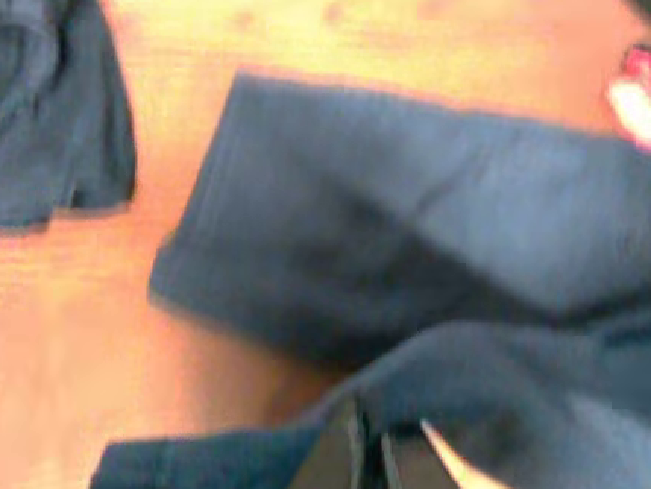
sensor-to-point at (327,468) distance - 6.5 centimetres
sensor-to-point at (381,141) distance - 44.7 centimetres
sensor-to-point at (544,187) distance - 42.7 centimetres
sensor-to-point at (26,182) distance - 39.4 centimetres
